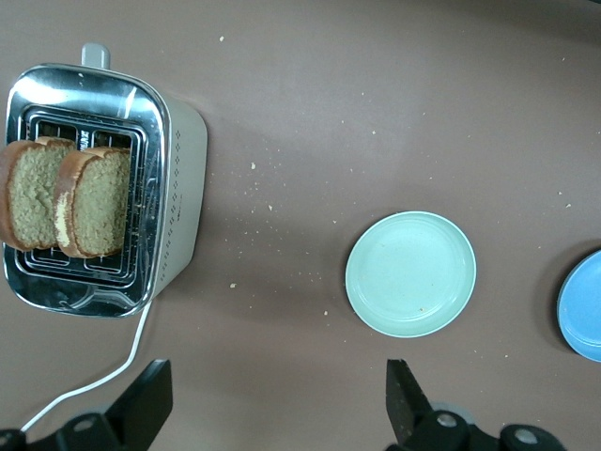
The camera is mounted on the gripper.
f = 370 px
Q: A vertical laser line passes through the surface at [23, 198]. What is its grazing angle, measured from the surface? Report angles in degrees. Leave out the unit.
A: 12
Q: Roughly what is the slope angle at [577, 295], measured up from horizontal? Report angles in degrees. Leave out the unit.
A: 7
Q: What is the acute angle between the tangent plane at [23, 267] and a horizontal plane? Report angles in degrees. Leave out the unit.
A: 4
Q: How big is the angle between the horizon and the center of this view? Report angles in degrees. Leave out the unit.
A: 80
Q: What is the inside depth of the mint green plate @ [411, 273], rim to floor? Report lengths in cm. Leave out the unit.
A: 1.3
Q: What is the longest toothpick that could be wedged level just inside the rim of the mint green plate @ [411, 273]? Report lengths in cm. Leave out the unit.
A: 18.7
